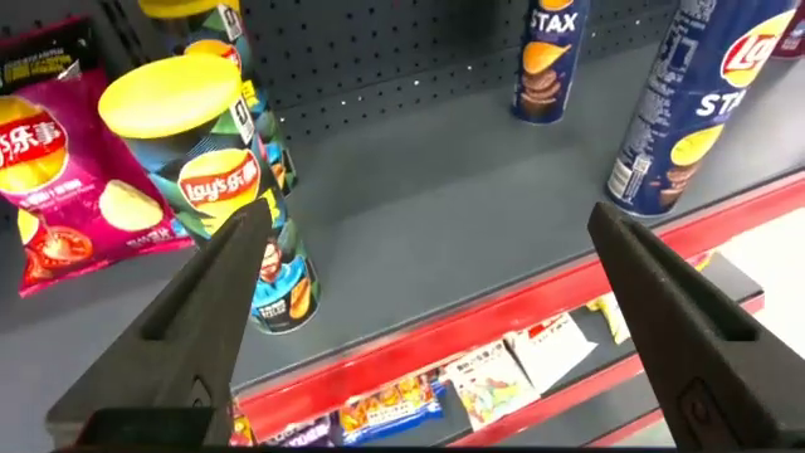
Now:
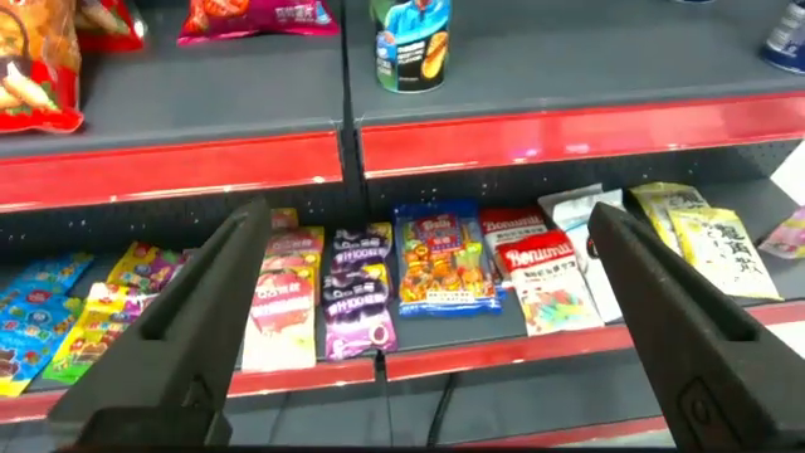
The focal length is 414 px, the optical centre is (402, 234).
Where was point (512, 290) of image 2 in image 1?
[449, 383]
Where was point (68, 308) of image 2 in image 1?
out of view
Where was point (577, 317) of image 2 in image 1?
[515, 396]
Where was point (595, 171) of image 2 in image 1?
hidden
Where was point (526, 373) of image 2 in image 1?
hidden
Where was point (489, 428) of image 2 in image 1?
out of view
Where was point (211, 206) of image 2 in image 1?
hidden
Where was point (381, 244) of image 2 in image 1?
hidden
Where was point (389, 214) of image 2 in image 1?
hidden
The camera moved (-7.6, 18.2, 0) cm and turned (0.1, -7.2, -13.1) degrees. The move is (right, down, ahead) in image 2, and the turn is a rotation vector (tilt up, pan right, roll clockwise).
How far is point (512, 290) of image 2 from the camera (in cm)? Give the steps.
Same point in image 1: (449, 383)
Lens distortion: small
Corrected for the turn = (449, 383) rotated by (-0.1, 7.2, 13.1) degrees = (466, 399)
Shift in y = 399 - 290 = 109 px
Pixels from centre = 399 - 234 = 165 px
Depth = (focal length × move down - pixels from centre × move ahead) / shift = (414 × 18.2 - 165 × 0) / 109 = (7534.8 - 0) / 109 = 7534.8 / 109 = 69.1 cm
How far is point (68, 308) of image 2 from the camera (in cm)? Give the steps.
Same point in image 1: out of view, so can't triangulate
Estimated depth ≈ 70.1 cm
